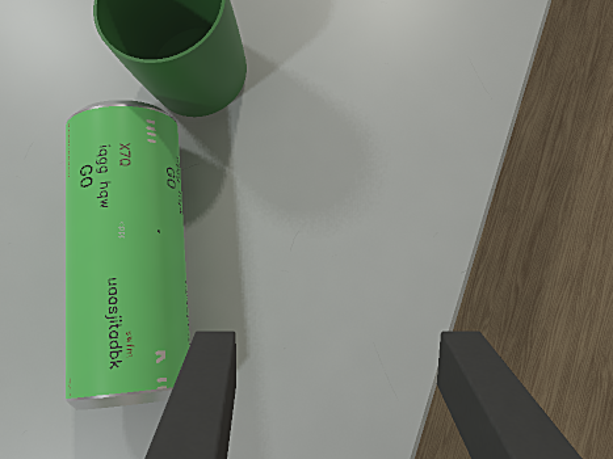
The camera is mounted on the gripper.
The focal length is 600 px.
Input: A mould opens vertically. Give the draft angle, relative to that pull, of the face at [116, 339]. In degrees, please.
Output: roughly 80°
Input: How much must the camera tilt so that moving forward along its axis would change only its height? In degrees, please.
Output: roughly 13°
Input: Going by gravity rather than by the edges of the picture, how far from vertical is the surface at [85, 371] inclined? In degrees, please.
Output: roughly 70°
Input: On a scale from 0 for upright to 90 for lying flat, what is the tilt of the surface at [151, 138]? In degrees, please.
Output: roughly 41°
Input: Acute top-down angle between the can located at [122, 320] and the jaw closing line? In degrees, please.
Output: roughly 84°
